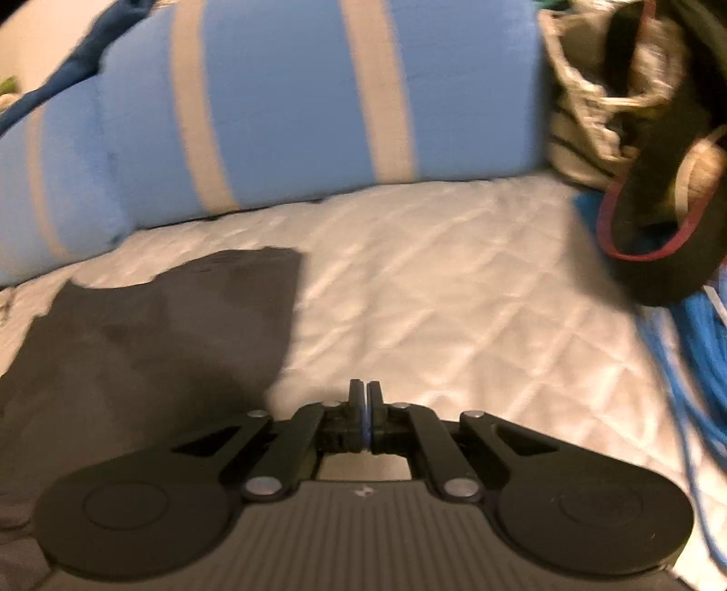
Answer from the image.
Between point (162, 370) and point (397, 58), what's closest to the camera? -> Point (162, 370).
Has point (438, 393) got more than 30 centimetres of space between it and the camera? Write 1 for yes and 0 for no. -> 0
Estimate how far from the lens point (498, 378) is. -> Roughly 19.2 centimetres.
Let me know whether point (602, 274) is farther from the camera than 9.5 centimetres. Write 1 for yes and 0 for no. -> 1
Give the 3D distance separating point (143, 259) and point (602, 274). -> Roughly 51.7 centimetres.
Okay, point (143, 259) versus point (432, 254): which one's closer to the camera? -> Point (432, 254).
